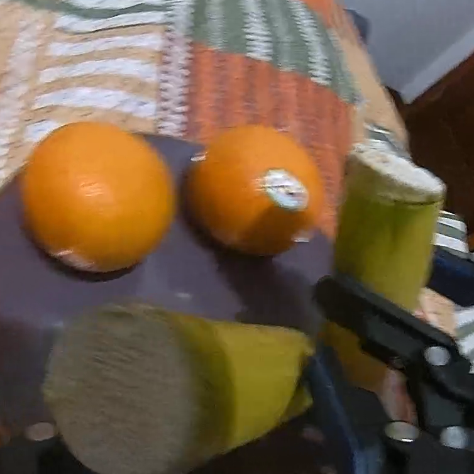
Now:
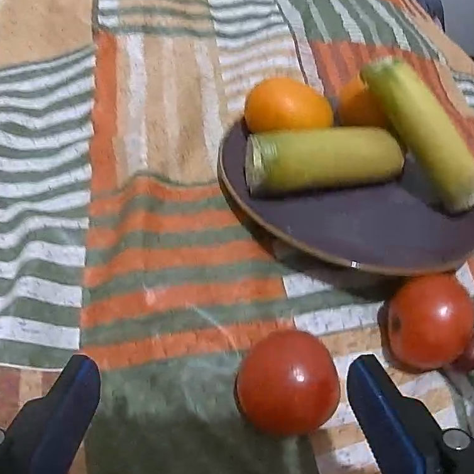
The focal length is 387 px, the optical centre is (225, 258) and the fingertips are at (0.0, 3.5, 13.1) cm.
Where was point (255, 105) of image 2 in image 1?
[37, 186]
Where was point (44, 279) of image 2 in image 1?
out of view
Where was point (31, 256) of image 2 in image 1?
out of view
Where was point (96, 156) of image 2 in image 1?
out of view
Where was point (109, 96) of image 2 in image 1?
out of view
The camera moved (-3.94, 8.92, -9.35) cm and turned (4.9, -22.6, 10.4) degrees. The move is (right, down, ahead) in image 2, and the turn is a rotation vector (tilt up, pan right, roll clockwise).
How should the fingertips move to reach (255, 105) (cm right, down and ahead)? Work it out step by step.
Match in image 1: (37, 186)
Lens distortion: large, but it has little effect on this depth
Corrected for the turn = (37, 186) rotated by (-4.9, 22.6, -10.4) degrees = (197, 244)
Disparity in y = 244 - 105 = 139 px
Pixels from centre = 244 - 258 = -14 px
Depth = (focal length * move down - pixels from centre * move ahead) / disparity = (387 * 8.92 - (-14) * (-9.35)) / 139 = (3452.04 - 130.9) / 139 = 3321.14 / 139 = 23.9 cm
Right of the camera ≈ 2.0 cm
Down from the camera ≈ -10.0 cm
From the fingertips = (right, down, depth) - fingertips = (2.0, -10.0, 23.9) - (0.0, 3.5, 13.1) = (2.0, -13.5, 10.8) cm
If I closed now, would that point be between the fingertips? no
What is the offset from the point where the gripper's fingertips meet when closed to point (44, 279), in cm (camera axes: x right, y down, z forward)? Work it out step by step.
Match in image 1: out of view, so can't triangulate
Estimated depth ≈ 19.9 cm
Right of the camera ≈ -10.1 cm
Down from the camera ≈ 1.2 cm
From the fingertips = (right, down, depth) - fingertips = (-10.1, 1.2, 19.9) - (0.0, 3.5, 13.1) = (-10.1, -2.3, 6.8) cm
If I closed now, would that point be between the fingertips? no
